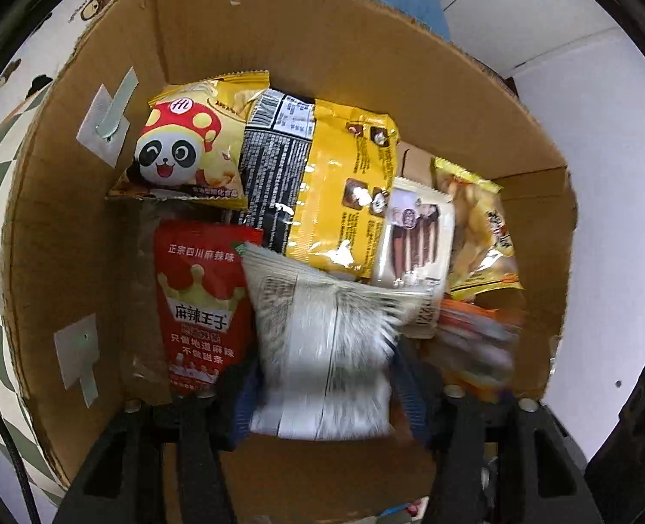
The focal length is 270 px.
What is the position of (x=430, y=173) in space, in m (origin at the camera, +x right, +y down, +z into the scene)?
(0.093, -0.077, 0.207)

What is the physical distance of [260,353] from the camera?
0.326 ft

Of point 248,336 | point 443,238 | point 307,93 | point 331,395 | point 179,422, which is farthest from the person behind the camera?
point 443,238

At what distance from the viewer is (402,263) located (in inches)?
6.89

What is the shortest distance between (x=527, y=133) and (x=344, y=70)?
0.451ft

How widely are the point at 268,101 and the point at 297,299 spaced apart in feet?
0.374

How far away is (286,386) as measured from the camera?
9.7cm

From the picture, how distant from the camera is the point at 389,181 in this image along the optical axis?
0.155 m

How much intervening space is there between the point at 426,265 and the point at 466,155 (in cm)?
11.1

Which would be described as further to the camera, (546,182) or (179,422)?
(546,182)

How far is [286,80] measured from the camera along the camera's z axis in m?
0.138

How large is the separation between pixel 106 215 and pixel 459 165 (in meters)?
0.279

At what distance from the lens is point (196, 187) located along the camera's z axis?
4.20 inches

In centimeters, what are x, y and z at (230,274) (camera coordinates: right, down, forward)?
(-4.4, 0.6, 12.1)

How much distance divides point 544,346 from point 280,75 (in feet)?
0.961

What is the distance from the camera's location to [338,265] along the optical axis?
0.147 m

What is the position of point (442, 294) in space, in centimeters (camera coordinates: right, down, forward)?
(8.9, 2.3, 18.1)

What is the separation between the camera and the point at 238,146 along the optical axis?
0.118 meters

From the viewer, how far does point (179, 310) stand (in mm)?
125

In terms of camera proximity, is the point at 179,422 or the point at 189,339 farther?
the point at 189,339

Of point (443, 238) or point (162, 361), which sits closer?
point (162, 361)

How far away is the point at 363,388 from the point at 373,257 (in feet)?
0.265

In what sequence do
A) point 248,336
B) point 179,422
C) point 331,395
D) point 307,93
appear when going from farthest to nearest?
point 307,93, point 248,336, point 331,395, point 179,422
